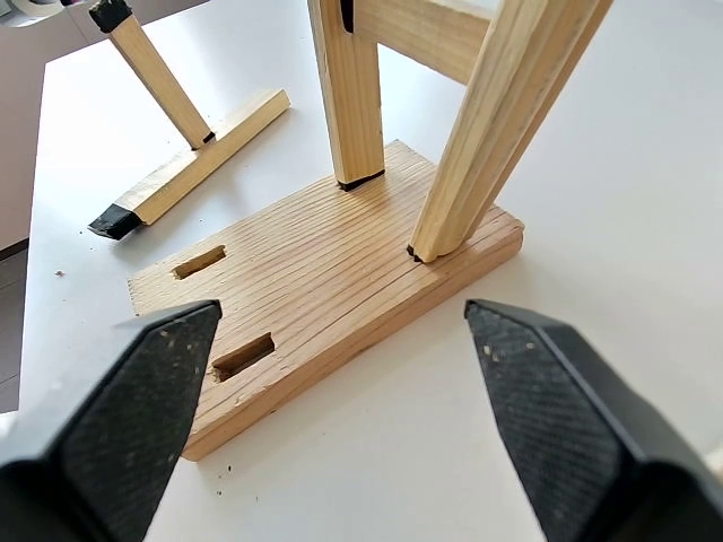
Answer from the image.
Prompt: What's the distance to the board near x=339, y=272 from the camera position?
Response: About 21 centimeters.

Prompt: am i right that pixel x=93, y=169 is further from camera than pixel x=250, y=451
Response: Yes.

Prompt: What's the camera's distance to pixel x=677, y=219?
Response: About 22 centimeters.

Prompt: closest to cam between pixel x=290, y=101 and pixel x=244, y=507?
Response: Pixel x=244, y=507.

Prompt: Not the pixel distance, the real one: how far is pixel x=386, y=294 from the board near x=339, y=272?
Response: About 3 centimeters.

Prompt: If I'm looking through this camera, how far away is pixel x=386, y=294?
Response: About 20 centimeters.

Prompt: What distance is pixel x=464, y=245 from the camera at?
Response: About 20 centimeters.

